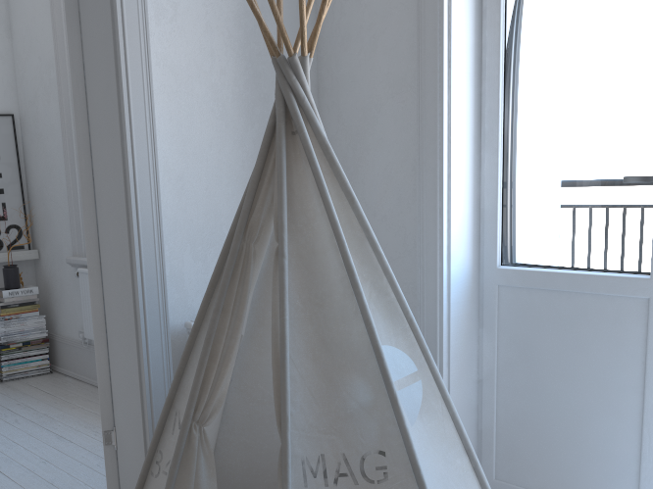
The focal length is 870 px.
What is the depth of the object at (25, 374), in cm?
546.3
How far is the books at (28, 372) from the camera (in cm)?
544.9
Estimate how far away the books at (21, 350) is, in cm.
542.3
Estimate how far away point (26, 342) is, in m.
5.38
